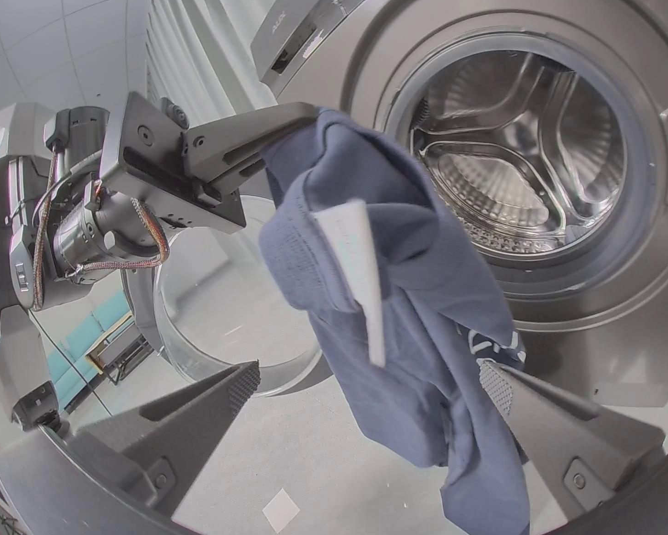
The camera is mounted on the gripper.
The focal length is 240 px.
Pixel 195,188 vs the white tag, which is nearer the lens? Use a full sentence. Out of pixel 195,188 and the white tag, closest to the camera is the white tag.
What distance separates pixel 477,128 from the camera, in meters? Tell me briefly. Pixel 477,128 has a depth from the camera of 0.406 m.
